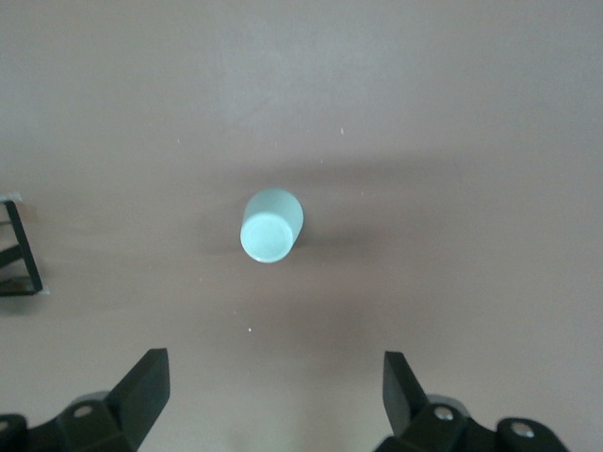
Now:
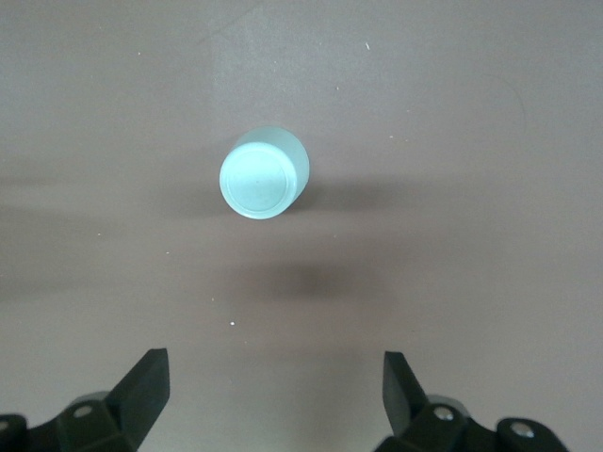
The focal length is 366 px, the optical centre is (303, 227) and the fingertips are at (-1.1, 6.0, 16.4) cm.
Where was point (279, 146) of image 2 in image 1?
[279, 212]
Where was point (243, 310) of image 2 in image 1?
[255, 322]
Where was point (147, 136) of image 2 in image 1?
[182, 196]
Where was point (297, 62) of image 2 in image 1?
[291, 144]
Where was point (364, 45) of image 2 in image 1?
[340, 131]
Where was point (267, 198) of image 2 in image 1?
[272, 248]
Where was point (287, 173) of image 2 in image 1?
[286, 232]
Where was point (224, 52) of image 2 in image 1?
[239, 138]
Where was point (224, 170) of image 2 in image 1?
[243, 231]
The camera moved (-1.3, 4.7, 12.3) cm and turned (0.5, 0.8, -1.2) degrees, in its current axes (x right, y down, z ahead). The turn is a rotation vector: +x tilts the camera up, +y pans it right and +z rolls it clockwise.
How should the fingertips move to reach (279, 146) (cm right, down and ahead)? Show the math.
Same point in image 1: (279, 212)
Lens distortion: small
Corrected for the turn = (279, 212) rotated by (-0.5, -0.8, 1.2) degrees = (274, 215)
Disparity in y = 215 − 146 = 69 px
Pixels from centre = 215 − 227 = -12 px
Depth = (focal length × move down − pixels from centre × move ahead) / disparity = (366 × 4.7 − (-12) × 12.3) / 69 = (1720.2 − (-147.6)) / 69 = 1867.8 / 69 = 27.1 cm
Right of the camera = (x − centre x) × depth / focal length = (279 − 303) × 27.1 / 366 = -1.8 cm
Down from the camera = (y − centre y) × depth / focal length = (146 − 227) × 27.1 / 366 = -6.0 cm
From the fingertips = (right, down, depth) − fingertips = (-1.8, -6.0, 27.1) − (-1.1, 6.0, 16.4) = (-0.7, -12.0, 10.7) cm
Is that point where the fingertips would close? no
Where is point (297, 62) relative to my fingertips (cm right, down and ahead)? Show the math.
Same point in image 1: (291, 144)
Lens distortion: small
Corrected for the turn = (291, 144) rotated by (-0.5, -0.8, 1.2) degrees = (288, 147)
Disparity in y = 147 − 62 = 85 px
Pixels from centre = 147 − 227 = -80 px
Depth = (focal length × move down − pixels from centre × move ahead) / disparity = (366 × 4.7 − (-80) × 12.3) / 85 = (1720.2 − (-984)) / 85 = 2704.2 / 85 = 31.8 cm
Right of the camera = (x − centre x) × depth / focal length = (297 − 303) × 31.8 / 366 = -0.5 cm
Down from the camera = (y − centre y) × depth / focal length = (62 − 227) × 31.8 / 366 = -14.3 cm
From the fingertips = (right, down, depth) − fingertips = (-0.5, -14.3, 31.8) − (-1.1, 6.0, 16.4) = (0.6, -20.3, 15.4) cm
Is that point where the fingertips would close? no
